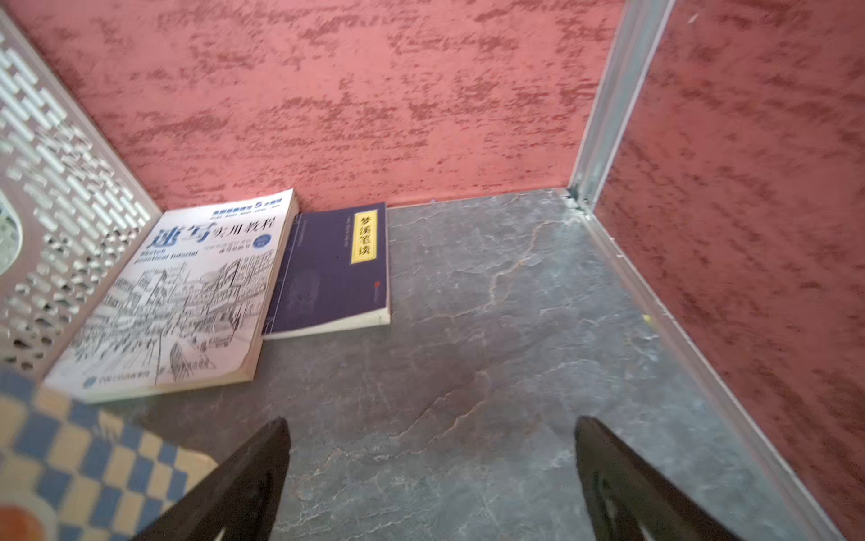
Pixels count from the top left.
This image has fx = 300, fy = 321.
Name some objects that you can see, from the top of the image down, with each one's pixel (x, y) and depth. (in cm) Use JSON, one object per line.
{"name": "dark blue book", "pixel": [333, 274], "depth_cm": 35.0}
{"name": "white sketch book", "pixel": [188, 310], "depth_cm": 32.2}

